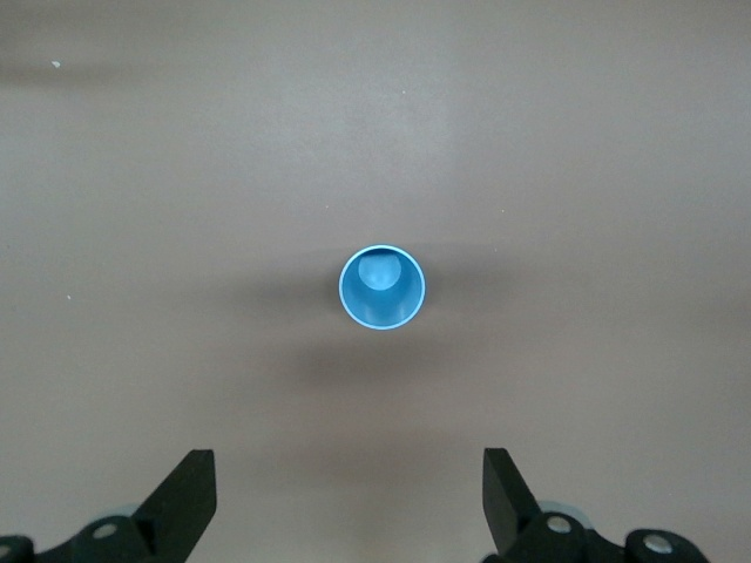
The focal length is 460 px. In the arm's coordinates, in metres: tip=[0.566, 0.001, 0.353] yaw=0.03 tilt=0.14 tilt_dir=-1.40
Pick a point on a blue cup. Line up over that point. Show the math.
Blue cup: pixel (381, 280)
Spot straight below the gripper: (363, 269)
Offset right in the picture ≈ 0.021 m
Offset up in the picture ≈ -0.014 m
Picture right, in the arm's axes = (cos(yaw), sin(yaw)) = (cos(0.03), sin(0.03)) = (1.000, 0.030)
Picture up, in the arm's axes = (-sin(yaw), cos(yaw)) = (-0.030, 1.000)
Move = offset right · picture right + offset up · picture up = 0.021 · (1.000, 0.030) + (-0.014) · (-0.030, 1.000) = (0.021, -0.013) m
Target = tip + move = (0.566, 0.001) + (0.021, -0.013) = (0.587, -0.012) m
Length of the move = √(0.021² + (-0.013)²) = 0.025 m
Lined up already (within 0.02 m)? 0.025 ≥ 0.02, so no
